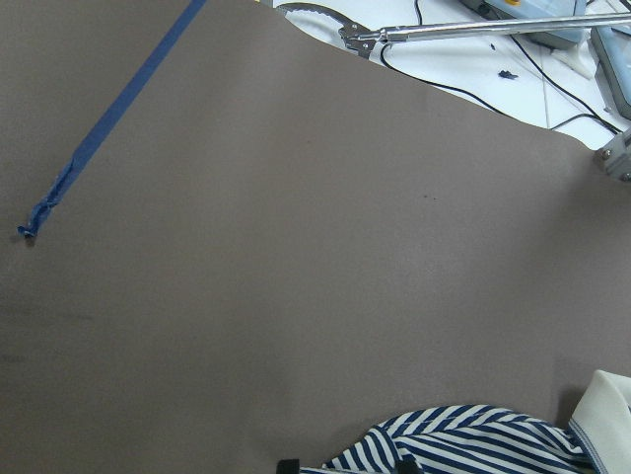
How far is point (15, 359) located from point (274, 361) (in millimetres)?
118

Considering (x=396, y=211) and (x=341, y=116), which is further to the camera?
(x=341, y=116)

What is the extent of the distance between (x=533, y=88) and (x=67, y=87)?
23.31 inches

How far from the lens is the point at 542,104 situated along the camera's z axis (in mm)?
627

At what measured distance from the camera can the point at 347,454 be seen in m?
0.218

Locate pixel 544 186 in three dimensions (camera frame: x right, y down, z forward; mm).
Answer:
(184, -43, 368)

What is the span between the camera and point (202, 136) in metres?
0.300

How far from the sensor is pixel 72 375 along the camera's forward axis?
208 millimetres

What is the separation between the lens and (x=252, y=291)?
253mm

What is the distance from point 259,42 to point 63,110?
0.519ft

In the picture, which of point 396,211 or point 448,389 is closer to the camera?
point 448,389

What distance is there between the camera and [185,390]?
217 millimetres

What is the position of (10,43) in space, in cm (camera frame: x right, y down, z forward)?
(-20.0, -12.8, 29.7)

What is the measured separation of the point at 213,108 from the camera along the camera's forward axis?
0.316 m

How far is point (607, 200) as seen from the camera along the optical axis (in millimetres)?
380

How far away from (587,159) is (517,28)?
0.314 m

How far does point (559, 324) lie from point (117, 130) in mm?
308

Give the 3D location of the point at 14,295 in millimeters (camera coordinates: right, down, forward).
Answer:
(-144, 27, 219)

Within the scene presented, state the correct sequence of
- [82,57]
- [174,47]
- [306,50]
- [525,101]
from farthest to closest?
[525,101] → [306,50] → [174,47] → [82,57]

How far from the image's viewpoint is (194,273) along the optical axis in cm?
24.9

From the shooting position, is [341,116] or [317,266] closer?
[317,266]

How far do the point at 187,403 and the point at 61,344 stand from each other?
0.065 metres

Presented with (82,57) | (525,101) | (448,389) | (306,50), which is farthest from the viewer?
(525,101)
